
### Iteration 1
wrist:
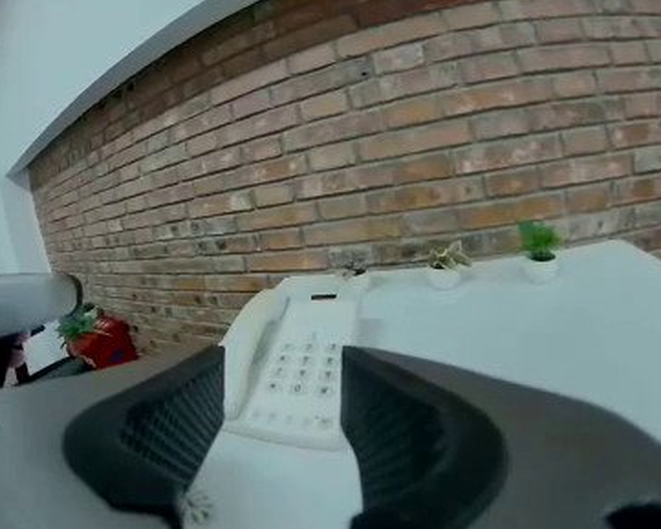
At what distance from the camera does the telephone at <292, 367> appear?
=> Somewhere near 31.3 centimeters.
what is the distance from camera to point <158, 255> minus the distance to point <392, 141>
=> That's about 29.3 centimeters.
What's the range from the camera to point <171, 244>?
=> Its depth is about 79.5 centimeters.
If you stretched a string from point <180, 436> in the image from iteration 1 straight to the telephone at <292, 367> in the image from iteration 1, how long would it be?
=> My estimate is 24.6 centimeters.
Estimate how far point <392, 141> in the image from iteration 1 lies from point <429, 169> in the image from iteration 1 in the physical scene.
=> 9.4 centimeters

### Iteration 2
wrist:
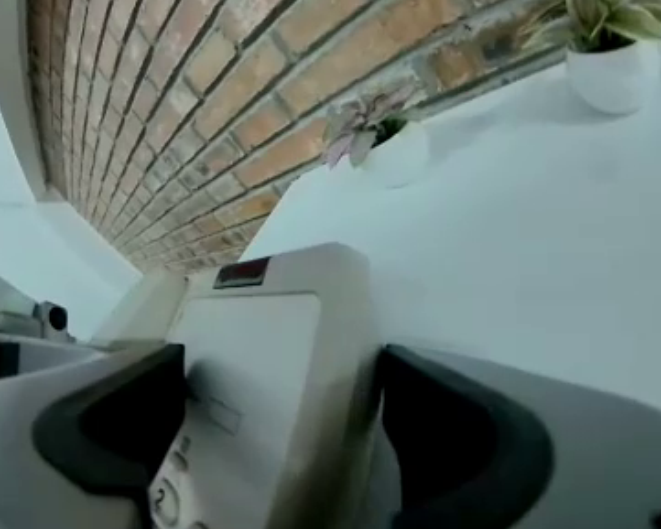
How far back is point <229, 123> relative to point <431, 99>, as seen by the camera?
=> About 11.1 centimeters further away.
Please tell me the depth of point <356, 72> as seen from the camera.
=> 25.1 centimeters or so.
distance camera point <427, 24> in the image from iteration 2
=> Depth: 19.3 centimeters.
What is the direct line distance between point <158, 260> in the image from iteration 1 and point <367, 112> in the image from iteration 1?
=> Around 80.4 centimeters, point to point.
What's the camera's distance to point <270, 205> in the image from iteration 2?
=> 48.8 centimeters from the camera.
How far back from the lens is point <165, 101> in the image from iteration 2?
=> I'd say 36.2 centimeters.
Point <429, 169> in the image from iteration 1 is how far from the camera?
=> Depth: 54.0 centimeters.
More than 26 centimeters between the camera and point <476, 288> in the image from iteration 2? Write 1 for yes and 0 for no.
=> 0
